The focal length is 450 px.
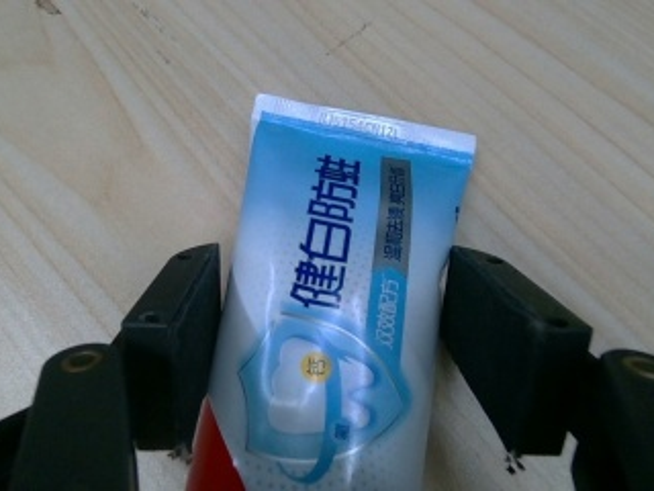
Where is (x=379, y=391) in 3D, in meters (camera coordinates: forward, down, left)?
(0.091, 0.030, -0.010)

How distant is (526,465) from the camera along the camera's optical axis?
101 millimetres

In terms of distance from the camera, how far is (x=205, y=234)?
0.115 meters

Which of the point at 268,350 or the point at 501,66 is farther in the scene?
the point at 501,66

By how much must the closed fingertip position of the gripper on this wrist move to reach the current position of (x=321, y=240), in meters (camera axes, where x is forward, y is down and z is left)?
(-0.012, -0.008, 0.001)

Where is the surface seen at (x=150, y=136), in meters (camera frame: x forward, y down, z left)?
(0.123, -0.031, 0.051)

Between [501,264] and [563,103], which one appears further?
[563,103]

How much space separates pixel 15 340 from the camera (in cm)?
10.2

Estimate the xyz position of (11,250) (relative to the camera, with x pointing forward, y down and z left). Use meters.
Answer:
(0.109, 0.001, 0.083)

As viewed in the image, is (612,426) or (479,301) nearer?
(612,426)

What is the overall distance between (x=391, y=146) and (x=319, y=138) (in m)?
0.018

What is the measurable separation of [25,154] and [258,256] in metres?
0.079

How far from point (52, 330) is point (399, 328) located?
8.3 centimetres

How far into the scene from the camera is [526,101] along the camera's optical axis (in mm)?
134

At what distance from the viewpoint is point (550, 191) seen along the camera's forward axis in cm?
12.5

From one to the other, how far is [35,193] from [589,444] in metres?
0.133

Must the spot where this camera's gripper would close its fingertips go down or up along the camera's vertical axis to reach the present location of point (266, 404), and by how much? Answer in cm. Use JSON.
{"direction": "down", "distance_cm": 2.2}

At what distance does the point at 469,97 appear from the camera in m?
0.134

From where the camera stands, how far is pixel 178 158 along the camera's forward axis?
4.76 inches

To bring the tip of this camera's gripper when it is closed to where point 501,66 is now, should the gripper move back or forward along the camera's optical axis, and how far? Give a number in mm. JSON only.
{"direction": "forward", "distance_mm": 25}

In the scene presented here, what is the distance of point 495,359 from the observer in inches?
3.02

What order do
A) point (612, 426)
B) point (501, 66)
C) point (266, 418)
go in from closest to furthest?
point (612, 426)
point (266, 418)
point (501, 66)

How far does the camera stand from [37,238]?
111 millimetres

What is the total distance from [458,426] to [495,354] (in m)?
0.036

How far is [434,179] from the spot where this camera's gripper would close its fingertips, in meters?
0.036

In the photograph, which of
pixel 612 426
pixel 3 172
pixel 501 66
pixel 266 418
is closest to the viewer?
pixel 612 426

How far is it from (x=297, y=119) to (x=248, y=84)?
1.00 inches
